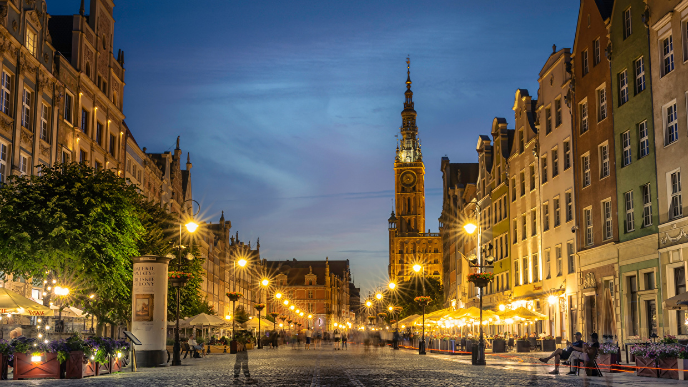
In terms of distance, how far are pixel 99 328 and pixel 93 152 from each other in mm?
14151

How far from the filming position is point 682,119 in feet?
107

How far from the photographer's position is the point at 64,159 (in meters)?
49.5

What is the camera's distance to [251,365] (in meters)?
36.1

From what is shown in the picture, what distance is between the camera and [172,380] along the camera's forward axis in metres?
23.9

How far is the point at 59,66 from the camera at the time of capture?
4883 cm

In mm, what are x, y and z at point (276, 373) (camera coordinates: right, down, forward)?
(-2137, 5684, 27911)

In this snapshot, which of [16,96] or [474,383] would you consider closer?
[474,383]

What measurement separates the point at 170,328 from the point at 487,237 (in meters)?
34.9

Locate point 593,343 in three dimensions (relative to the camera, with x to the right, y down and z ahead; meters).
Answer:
(7.32, 4.40, 25.56)

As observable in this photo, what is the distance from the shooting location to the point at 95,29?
55571mm

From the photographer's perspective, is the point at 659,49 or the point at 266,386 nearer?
the point at 266,386

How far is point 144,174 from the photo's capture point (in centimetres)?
7589

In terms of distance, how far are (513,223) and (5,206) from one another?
3741 centimetres

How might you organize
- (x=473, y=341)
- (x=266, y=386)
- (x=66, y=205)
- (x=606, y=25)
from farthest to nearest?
1. (x=473, y=341)
2. (x=606, y=25)
3. (x=66, y=205)
4. (x=266, y=386)

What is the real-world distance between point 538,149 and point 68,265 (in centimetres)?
3066

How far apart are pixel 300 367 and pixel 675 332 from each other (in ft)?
47.8

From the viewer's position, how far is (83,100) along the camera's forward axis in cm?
5309

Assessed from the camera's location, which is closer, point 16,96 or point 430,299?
point 16,96

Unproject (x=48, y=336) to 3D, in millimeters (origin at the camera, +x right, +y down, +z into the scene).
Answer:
(-9588, 4613, 28721)

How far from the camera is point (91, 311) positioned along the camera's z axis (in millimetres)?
39016

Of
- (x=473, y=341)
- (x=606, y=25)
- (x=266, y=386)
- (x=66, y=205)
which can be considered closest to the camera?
(x=266, y=386)

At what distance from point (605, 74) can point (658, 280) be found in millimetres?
11080
